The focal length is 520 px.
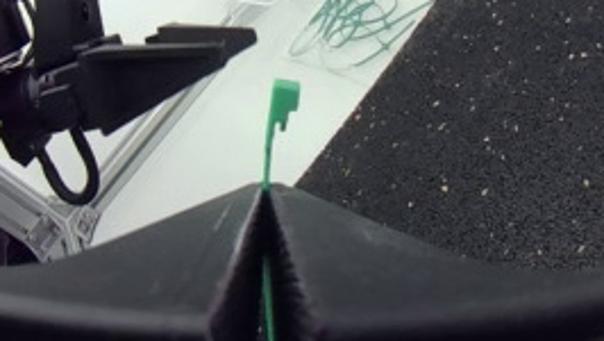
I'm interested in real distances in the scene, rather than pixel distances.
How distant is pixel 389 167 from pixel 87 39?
27.2cm

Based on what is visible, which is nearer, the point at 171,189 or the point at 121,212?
the point at 171,189

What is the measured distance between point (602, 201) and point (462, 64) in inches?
8.01

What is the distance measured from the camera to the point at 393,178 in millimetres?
444

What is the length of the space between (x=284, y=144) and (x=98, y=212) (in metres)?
0.384

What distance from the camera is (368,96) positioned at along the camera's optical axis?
1.716 feet

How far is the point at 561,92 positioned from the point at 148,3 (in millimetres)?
619

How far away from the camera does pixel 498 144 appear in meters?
0.389

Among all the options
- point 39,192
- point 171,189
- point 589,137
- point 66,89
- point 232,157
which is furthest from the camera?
point 39,192

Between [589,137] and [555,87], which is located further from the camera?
[555,87]

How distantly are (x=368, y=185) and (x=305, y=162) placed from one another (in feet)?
0.352

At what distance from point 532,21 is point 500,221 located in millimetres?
195

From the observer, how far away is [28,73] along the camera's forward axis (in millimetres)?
324

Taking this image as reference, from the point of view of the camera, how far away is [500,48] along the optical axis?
436 millimetres

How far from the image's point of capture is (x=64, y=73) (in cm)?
28.1

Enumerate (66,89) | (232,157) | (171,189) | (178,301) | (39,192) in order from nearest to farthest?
(178,301) < (66,89) < (232,157) < (171,189) < (39,192)

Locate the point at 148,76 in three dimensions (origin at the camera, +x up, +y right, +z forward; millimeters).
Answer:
(51, -86, 278)

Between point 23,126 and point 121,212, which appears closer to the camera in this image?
point 23,126

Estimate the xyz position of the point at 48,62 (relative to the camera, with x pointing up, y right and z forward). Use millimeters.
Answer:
(68, -172, 315)

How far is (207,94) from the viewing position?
0.796 metres

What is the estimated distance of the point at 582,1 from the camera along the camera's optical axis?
0.395m

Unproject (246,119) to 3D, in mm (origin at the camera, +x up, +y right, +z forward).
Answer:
(67, -74, 681)

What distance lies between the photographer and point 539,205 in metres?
0.339
